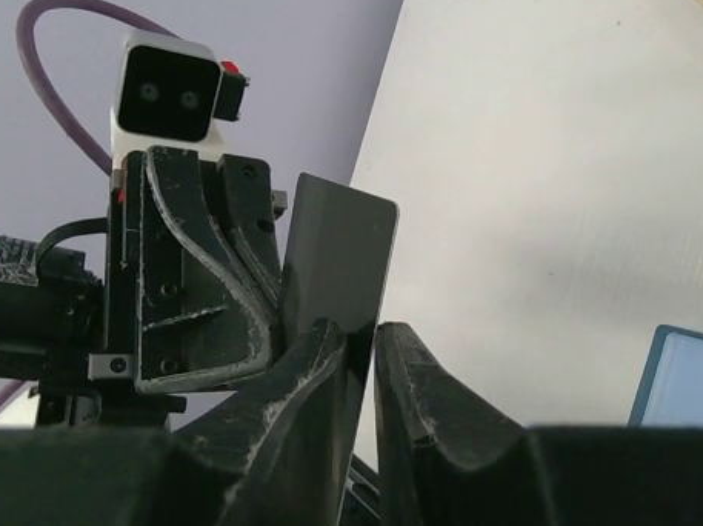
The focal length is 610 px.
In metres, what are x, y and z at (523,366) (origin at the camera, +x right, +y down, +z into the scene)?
(0.125, 0.075, 0.434)

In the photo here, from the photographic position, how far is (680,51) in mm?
386

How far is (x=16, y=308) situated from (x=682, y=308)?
350mm

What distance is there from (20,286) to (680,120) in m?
0.386

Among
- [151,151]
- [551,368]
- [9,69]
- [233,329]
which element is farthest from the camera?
[9,69]

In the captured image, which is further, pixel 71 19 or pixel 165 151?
pixel 71 19

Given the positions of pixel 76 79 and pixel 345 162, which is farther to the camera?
pixel 345 162

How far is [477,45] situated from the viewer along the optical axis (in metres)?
0.593

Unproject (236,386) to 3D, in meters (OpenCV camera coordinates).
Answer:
(-0.039, 0.042, 0.208)

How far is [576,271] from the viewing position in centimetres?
41.6

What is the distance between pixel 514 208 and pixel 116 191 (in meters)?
0.325

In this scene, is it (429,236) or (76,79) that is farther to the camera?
(76,79)

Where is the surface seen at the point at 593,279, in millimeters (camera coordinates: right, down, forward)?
(163, 11, 402)

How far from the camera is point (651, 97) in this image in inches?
15.65

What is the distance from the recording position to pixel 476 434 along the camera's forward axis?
7.7 centimetres

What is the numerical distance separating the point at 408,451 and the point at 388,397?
0.031 metres

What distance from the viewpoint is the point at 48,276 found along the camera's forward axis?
28.5cm

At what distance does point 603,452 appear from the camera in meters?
0.032

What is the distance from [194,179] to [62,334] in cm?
10.6

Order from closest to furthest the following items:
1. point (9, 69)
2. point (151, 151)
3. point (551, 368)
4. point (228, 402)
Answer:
point (228, 402)
point (151, 151)
point (551, 368)
point (9, 69)

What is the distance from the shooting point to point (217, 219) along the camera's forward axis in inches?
9.67

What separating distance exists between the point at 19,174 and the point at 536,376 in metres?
0.562

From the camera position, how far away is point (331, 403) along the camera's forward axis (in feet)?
0.364
